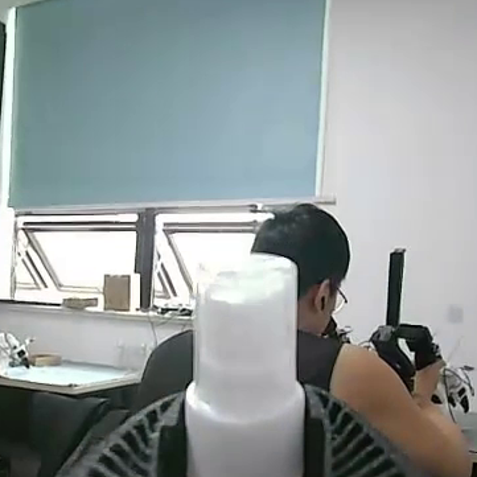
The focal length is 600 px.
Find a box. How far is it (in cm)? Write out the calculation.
Position in the image: (120, 290)
Endpoints: (121, 275), (121, 311)
Apparent size = 311 - 275 = 36 px
True size ~ 16.4 cm
Distance = focal length * true size / apparent size = 600 * 16.4 / 36 = 273.3 cm
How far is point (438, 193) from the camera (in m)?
2.005
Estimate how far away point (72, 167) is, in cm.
281.3
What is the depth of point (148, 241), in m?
2.648
